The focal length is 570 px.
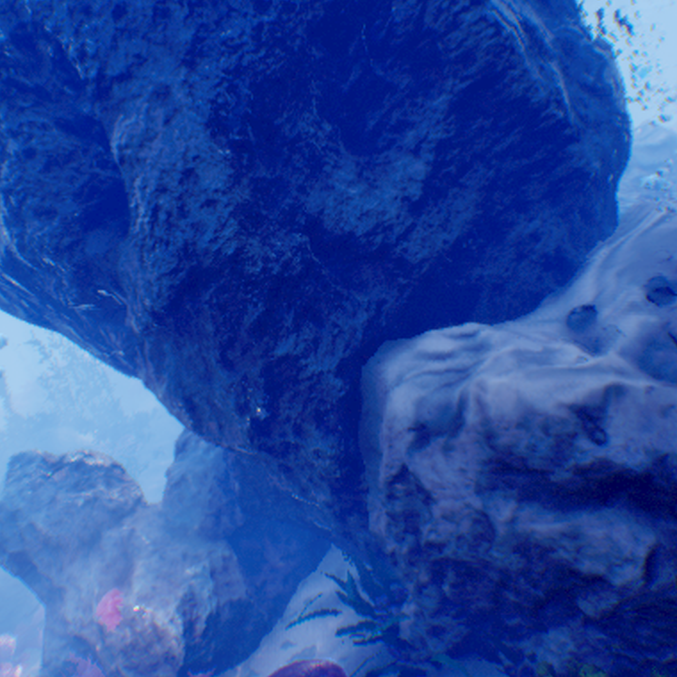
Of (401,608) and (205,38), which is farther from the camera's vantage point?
(401,608)

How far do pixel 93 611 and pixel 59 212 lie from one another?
5.37 metres

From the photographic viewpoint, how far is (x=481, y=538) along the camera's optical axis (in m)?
5.40

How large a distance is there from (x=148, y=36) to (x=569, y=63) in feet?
17.7

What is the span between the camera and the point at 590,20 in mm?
49621

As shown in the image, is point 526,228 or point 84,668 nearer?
point 526,228

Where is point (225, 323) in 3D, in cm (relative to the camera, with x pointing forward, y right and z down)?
(647, -131, -21)

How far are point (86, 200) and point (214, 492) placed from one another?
5226mm

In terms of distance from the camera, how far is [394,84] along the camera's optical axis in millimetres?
6835

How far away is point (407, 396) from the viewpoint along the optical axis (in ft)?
19.8

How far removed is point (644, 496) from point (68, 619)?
25.2 ft

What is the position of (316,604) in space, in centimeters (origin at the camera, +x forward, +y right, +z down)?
(878, -36, 375)

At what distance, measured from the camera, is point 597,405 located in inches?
188

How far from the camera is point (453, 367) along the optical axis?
244 inches

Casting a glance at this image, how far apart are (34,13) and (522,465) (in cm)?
712

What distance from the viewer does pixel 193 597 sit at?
797 centimetres

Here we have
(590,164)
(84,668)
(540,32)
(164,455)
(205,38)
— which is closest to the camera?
(205,38)

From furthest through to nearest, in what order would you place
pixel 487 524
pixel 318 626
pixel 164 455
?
pixel 164 455 > pixel 318 626 > pixel 487 524

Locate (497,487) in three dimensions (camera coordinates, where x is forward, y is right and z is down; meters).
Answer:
(5.32, 1.38, 1.26)

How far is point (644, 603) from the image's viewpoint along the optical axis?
15.5ft

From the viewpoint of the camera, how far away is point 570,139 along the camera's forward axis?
7.09 metres

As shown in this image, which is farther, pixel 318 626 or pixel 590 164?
pixel 318 626

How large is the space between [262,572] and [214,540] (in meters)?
0.95
